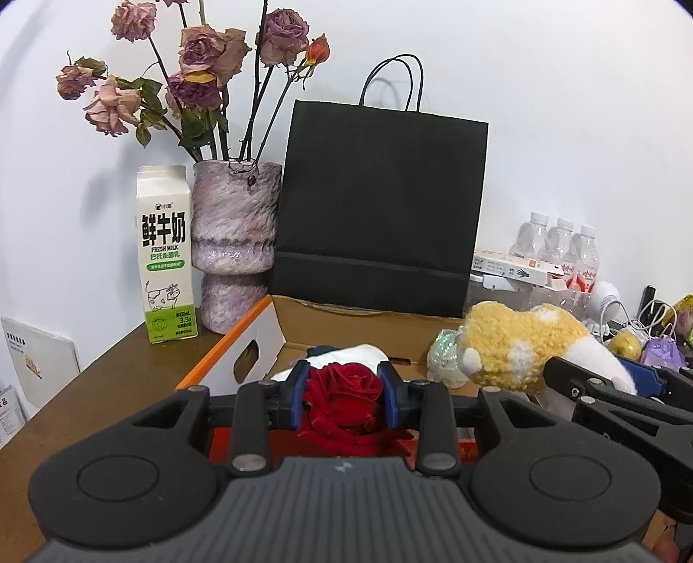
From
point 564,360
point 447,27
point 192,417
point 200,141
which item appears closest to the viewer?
point 192,417

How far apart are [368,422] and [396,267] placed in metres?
0.30

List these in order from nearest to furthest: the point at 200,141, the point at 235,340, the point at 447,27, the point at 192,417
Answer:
1. the point at 192,417
2. the point at 235,340
3. the point at 200,141
4. the point at 447,27

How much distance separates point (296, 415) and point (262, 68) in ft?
1.32

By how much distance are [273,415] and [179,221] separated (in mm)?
346

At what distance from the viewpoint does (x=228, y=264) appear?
390 mm

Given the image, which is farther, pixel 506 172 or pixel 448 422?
pixel 506 172

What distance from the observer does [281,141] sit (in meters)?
0.47

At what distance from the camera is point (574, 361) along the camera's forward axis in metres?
0.15

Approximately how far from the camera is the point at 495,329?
17.5 centimetres

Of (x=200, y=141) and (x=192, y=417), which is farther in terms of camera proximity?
(x=200, y=141)

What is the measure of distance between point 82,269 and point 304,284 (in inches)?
20.99

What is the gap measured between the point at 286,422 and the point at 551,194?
1.900ft

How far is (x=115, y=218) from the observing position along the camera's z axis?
0.50 meters

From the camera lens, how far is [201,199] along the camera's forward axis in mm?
373

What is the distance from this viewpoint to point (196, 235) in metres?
0.39

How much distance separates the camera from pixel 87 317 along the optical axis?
56.4 centimetres

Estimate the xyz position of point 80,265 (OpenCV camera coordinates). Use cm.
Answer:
(-57.5, -5.0, 52.9)

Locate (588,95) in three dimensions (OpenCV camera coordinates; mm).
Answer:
(475, -375, 405)

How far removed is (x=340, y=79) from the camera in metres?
0.43

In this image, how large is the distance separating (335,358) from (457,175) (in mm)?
262

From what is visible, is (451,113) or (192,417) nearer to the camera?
(192,417)

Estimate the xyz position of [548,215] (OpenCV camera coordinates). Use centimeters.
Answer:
(36.5, -13.1, 48.4)
